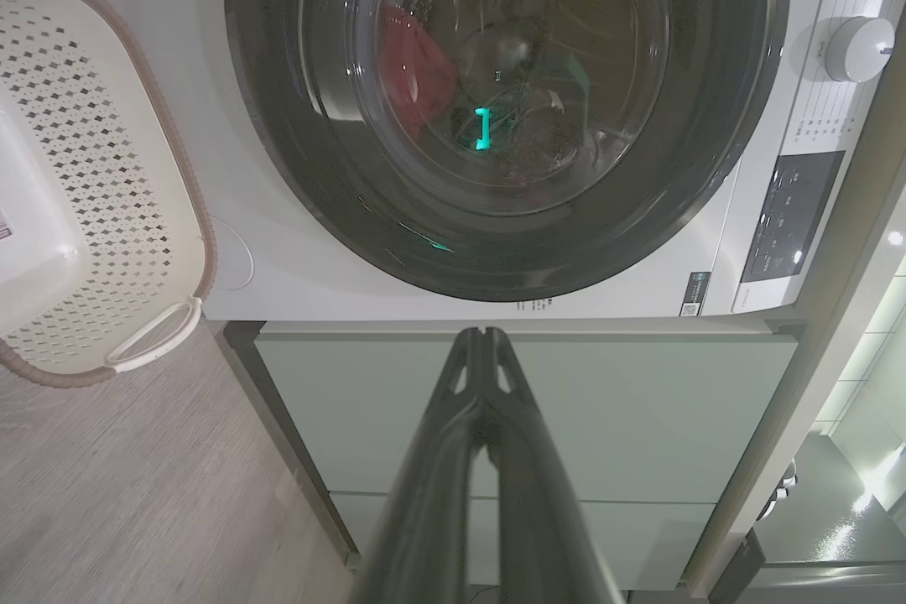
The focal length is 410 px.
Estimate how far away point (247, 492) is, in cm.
72.7
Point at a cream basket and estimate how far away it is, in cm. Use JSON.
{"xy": [86, 246], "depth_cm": 43.3}
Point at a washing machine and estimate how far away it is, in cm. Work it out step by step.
Location: (518, 158)
Endpoints: (205, 160), (850, 160)
Apparent span = 850 - 205 = 645 px
Real span ≈ 71.4 cm
Depth = focal length × real span / apparent span = 410 × 71.4 / 645 = 45.4 cm
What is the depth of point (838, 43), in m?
0.361
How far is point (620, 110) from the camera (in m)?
0.407
